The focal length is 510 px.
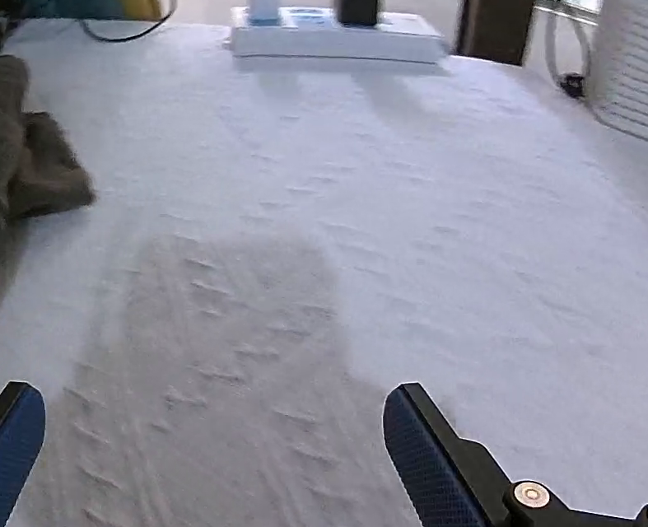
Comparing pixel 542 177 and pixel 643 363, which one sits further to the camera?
pixel 542 177

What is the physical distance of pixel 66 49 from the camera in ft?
1.33

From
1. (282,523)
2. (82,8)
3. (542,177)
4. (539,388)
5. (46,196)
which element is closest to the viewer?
(282,523)

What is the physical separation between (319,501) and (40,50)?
0.46 meters

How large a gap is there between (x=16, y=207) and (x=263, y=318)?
0.14 m

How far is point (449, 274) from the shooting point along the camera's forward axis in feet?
0.83

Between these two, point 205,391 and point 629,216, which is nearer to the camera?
point 205,391

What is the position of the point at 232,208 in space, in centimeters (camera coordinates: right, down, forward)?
(-4.9, -2.9, 26.8)

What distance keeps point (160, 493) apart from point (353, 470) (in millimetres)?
70

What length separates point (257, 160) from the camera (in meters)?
0.30

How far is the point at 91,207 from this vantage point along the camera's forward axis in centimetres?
25.6

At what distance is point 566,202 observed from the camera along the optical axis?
30.7 centimetres

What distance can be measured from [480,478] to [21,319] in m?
0.20

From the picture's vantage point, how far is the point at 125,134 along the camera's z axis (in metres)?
0.31

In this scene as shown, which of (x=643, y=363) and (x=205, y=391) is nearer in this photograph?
(x=205, y=391)

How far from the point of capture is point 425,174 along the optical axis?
31.1cm

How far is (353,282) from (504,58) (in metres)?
0.39

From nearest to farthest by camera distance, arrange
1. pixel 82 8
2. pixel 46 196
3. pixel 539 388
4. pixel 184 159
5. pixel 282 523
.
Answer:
pixel 282 523 → pixel 539 388 → pixel 46 196 → pixel 184 159 → pixel 82 8

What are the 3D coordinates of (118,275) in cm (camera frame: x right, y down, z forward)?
(-9.6, 0.6, 22.6)

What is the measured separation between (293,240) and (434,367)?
0.313ft

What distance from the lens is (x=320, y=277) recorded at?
24.0 centimetres

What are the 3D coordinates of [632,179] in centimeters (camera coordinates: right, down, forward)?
(24.5, -6.1, 33.9)

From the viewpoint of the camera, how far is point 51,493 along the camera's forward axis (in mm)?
150
